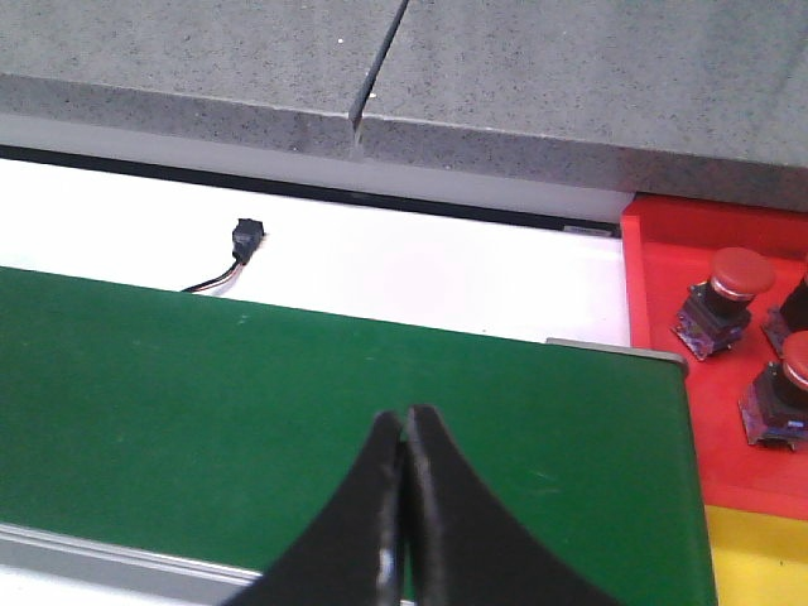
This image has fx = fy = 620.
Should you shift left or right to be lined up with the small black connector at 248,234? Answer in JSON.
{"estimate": "left"}
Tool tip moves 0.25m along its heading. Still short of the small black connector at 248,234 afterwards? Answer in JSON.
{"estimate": true}
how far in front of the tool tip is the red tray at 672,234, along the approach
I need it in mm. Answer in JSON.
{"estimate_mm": 384}
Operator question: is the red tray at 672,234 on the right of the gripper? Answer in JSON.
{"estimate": true}
